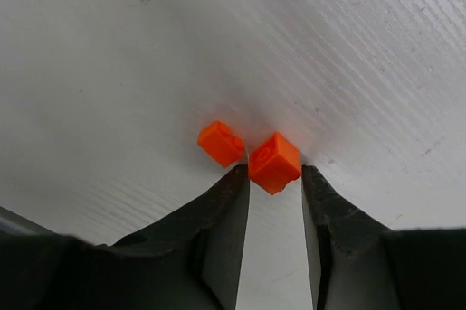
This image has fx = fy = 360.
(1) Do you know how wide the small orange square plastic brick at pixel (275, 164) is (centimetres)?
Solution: approx. 2.1 cm
